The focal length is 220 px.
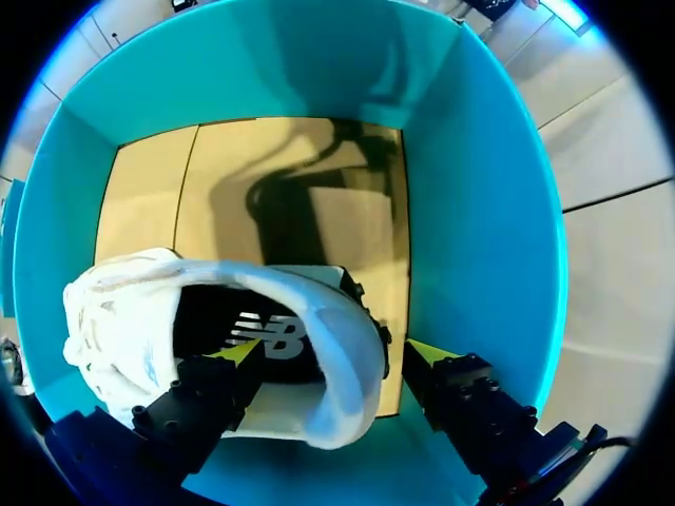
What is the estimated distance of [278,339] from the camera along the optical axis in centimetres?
12.6

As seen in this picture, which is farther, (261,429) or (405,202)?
(405,202)

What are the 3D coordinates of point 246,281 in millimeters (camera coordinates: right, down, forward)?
(-36, 10, 84)

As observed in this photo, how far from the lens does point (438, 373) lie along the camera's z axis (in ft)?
0.22

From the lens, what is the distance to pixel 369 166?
7.39 inches

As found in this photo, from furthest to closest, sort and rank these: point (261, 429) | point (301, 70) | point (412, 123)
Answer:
1. point (412, 123)
2. point (301, 70)
3. point (261, 429)

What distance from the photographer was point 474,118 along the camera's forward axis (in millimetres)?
88

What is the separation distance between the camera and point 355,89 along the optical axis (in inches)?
5.76

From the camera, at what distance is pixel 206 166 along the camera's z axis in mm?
172

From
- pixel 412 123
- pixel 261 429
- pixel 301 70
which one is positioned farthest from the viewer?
pixel 412 123

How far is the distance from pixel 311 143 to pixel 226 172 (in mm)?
82

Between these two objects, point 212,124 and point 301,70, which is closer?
point 301,70

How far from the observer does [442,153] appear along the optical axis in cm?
12.8

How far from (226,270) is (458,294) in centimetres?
12.1

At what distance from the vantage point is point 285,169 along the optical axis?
180 mm

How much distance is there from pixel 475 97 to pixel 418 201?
0.10 meters

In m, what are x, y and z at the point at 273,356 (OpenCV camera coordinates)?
(-0.038, 0.061, 0.124)

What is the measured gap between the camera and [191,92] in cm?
12.6

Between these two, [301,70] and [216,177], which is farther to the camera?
[216,177]

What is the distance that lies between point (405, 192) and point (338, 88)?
11.1cm

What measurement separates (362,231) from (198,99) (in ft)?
0.65

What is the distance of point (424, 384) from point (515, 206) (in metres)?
0.08

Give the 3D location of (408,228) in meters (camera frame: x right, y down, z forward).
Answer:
(0.064, -0.026, 0.186)
